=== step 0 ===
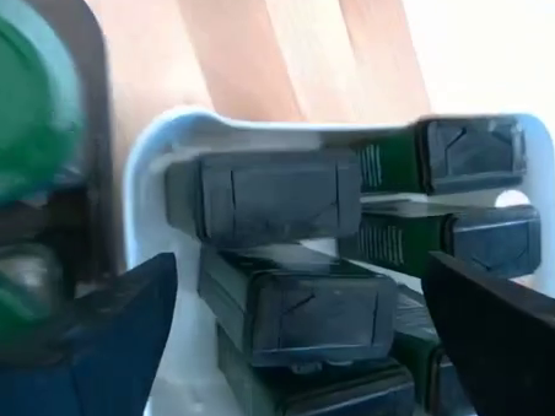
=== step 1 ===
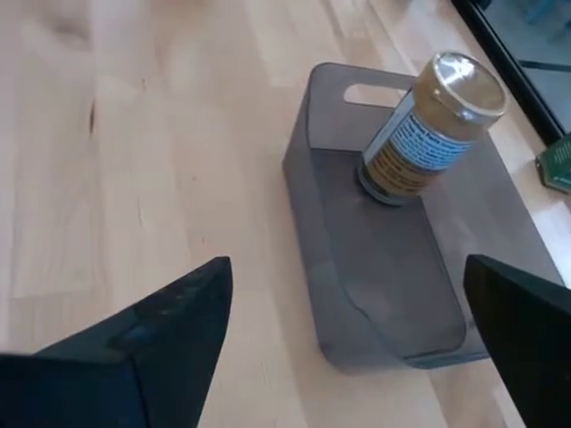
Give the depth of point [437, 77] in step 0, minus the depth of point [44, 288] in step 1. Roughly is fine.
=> 5 centimetres.
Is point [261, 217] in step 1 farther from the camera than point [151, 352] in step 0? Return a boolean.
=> True
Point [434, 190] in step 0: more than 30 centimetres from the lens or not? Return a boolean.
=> False
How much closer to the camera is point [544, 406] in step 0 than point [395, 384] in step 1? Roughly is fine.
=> 18 centimetres.
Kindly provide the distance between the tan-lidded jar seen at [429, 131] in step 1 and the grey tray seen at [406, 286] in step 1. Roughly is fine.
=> About 12 centimetres.
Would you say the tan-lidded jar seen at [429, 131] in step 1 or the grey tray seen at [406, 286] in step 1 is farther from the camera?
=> The grey tray.
